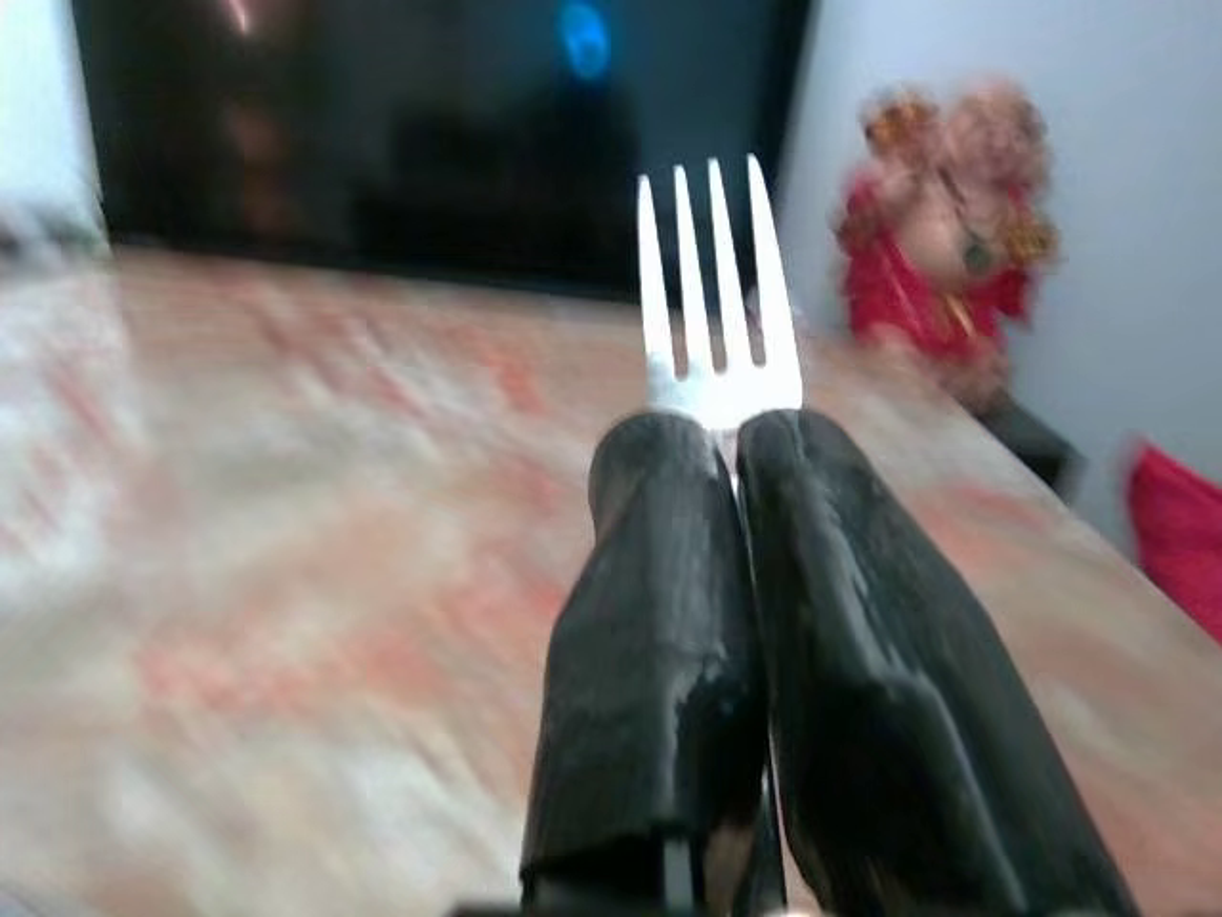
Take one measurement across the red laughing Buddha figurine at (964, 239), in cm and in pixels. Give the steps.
True size ≈ 23.8 cm
Opposite edges: (844, 209), (1048, 261)
Apparent size = √((1048 - 844)² + (261 - 209)²) = 211 px
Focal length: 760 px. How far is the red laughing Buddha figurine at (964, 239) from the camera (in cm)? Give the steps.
Distance from the camera = focal length · true size / apparent size = 760 · 23.8 / 211 = 85.7 cm
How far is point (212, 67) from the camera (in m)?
0.810
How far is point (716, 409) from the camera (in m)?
0.108
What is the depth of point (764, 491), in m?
0.073
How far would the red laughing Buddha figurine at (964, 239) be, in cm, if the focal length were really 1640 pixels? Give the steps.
Distance from the camera = focal length · true size / apparent size = 1640 · 23.8 / 211 = 185.0 cm
